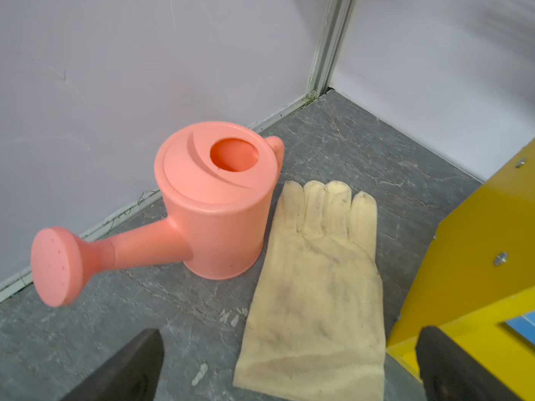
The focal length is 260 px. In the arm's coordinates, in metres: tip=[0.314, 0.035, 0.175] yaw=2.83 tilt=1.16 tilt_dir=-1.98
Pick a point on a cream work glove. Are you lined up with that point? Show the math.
Cream work glove: pixel (311, 358)
Going straight down, the gripper lands at: (242, 390)
Gap right in the image ≈ 0.061 m
Gap up in the image ≈ 0.023 m
Image right, in the arm's axes = (cos(yaw), sin(yaw)) = (cos(2.83), sin(2.83)) = (-0.952, 0.307)
Image up, in the arm's axes = (-sin(yaw), cos(yaw)) = (-0.307, -0.952)
Move = gap right × image right + gap up × image up = 0.061 × (-0.952, 0.307) + 0.023 × (-0.307, -0.952) = (-0.065, -0.003) m
Goal = tip + move = (0.314, 0.035) + (-0.065, -0.003) = (0.249, 0.032) m
Length of the move = √((-0.065)² + (-0.003)²) = 0.065 m
Lined up (within 0.02 m)? 0.065 ≥ 0.02, so no
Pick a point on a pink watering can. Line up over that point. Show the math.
Pink watering can: pixel (209, 230)
Going straight down, the gripper lands at: (242, 390)
Gap right in the image ≈ -0.041 m
Gap up in the image ≈ 0.088 m
Image right, in the arm's axes = (cos(yaw), sin(yaw)) = (cos(2.83), sin(2.83)) = (-0.952, 0.307)
Image up, in the arm's axes = (-sin(yaw), cos(yaw)) = (-0.307, -0.952)
Move = gap right × image right + gap up × image up = -0.041 × (-0.952, 0.307) + 0.088 × (-0.307, -0.952) = (0.012, -0.096) m
Goal = tip + move = (0.314, 0.035) + (0.012, -0.096) = (0.326, -0.061) m
Length of the move = √(0.012² + (-0.096)²) = 0.097 m
Lined up before the move (within 0.02 m)? 0.097 ≥ 0.02, so no
